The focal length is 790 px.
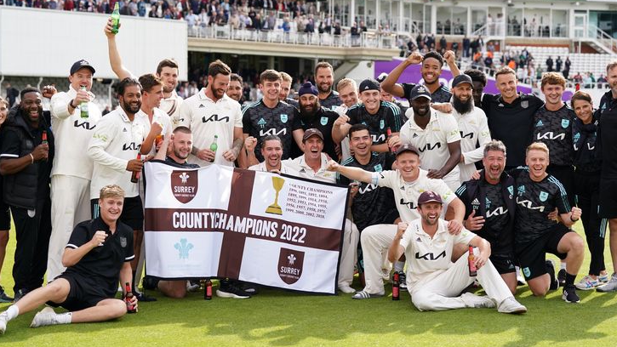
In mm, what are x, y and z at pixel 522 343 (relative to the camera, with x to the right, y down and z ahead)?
(1707, 1357, 6319)

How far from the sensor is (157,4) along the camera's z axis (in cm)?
3613

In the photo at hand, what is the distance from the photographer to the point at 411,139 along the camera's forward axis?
8.77m

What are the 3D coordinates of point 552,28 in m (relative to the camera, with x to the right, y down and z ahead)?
(18.82, -11.18, 60.86)

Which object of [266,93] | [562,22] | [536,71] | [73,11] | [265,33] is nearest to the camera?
[266,93]

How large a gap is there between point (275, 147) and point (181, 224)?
4.24ft

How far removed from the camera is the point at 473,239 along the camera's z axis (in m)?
7.67

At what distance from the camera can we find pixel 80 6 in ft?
108

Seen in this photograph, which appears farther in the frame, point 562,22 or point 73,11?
point 562,22

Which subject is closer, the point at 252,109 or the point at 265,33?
the point at 252,109

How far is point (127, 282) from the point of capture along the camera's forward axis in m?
7.39

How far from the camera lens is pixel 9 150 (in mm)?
7922

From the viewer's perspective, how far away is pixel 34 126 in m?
8.09

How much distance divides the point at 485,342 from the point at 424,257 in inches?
59.3

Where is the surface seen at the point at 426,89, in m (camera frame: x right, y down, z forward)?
(1.34, -0.95, 8.94)

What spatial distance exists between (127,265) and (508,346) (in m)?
3.51

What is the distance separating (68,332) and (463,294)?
3686 millimetres

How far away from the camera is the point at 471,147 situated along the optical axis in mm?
9026

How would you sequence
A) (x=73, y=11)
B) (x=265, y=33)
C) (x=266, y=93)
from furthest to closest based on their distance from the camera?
(x=265, y=33) → (x=73, y=11) → (x=266, y=93)

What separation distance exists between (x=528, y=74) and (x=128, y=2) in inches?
1042

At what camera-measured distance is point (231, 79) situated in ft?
32.8

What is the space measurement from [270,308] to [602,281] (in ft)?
12.1
